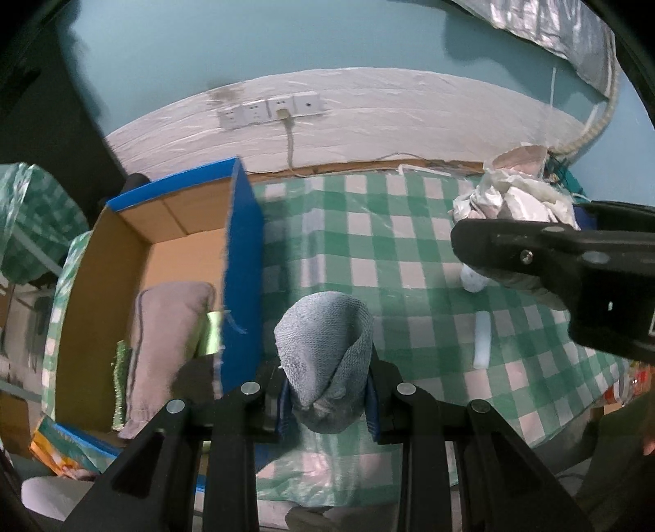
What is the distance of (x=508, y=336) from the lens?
24.6cm

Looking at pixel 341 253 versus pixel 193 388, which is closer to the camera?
pixel 193 388

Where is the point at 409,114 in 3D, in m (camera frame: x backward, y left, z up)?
(-0.705, -0.289, 0.557)

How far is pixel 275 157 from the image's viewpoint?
0.845 m

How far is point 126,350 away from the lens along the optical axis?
213 millimetres

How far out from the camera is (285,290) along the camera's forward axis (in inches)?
11.08

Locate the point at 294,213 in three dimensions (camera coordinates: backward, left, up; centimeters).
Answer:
(-32.8, 4.2, 8.3)

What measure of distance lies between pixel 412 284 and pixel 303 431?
19.9 cm

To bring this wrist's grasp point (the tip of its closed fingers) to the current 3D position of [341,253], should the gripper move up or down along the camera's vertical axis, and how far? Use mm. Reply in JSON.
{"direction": "up", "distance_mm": 60}

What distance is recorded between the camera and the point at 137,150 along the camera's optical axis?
0.675m

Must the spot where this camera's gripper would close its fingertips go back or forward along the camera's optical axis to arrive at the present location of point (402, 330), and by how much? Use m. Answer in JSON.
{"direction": "forward", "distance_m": 0.123}

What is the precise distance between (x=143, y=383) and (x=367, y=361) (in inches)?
9.02

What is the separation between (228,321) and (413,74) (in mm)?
849

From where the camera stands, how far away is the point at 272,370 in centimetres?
9.1

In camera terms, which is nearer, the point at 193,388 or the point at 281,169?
the point at 193,388

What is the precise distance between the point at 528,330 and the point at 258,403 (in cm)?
33.8

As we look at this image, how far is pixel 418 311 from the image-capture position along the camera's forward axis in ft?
0.870

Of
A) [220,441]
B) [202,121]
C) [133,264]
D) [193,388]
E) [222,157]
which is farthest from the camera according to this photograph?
[222,157]

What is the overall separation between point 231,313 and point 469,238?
155 mm

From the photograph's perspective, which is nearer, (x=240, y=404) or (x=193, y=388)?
(x=240, y=404)

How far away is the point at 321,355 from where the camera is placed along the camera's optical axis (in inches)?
3.46

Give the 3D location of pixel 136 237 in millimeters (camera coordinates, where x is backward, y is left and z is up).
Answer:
(-314, 304, 61)

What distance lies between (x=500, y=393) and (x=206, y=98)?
979 millimetres

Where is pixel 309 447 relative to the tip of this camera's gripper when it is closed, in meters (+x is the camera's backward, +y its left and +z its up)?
(-0.066, 0.016, -0.126)

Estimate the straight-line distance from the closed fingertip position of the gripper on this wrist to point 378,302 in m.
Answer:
0.147

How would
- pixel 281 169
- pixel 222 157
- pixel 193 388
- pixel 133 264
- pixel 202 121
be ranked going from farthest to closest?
pixel 281 169 → pixel 222 157 → pixel 202 121 → pixel 133 264 → pixel 193 388

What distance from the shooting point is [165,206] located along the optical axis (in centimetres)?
28.1
